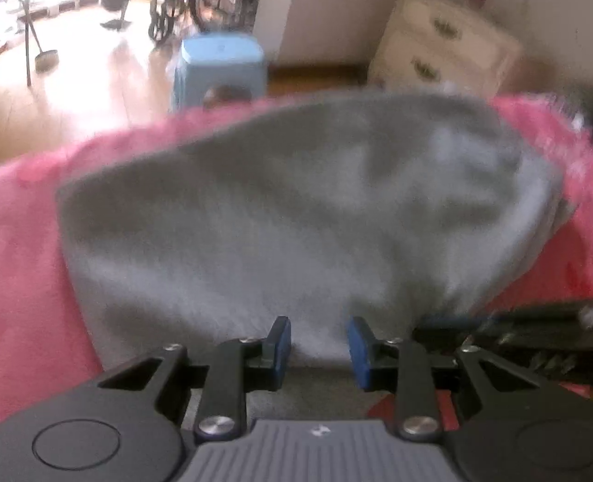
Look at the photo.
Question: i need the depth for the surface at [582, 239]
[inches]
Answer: 13.1 in

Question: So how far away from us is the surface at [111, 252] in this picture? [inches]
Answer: 7.5 in

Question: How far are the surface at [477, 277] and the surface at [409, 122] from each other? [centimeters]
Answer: 17.8 cm

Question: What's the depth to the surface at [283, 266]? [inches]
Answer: 8.2 in

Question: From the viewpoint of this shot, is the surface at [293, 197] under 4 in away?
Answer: no

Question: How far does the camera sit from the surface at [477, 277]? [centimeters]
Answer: 22.2 cm

